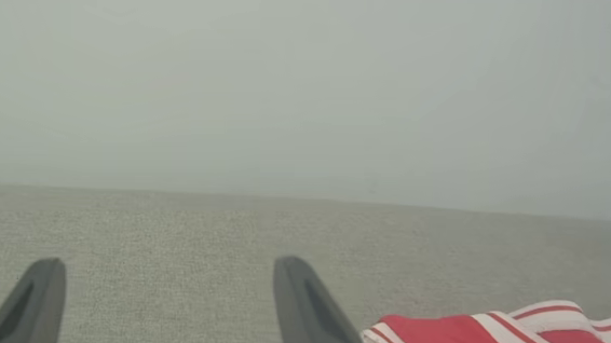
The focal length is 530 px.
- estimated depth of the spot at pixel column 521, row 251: 45.2 cm
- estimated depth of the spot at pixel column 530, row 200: 74.2 cm
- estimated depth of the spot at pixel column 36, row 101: 53.5 cm
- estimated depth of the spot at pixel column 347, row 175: 66.5 cm
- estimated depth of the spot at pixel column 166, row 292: 30.9 cm
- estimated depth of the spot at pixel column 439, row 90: 64.5 cm
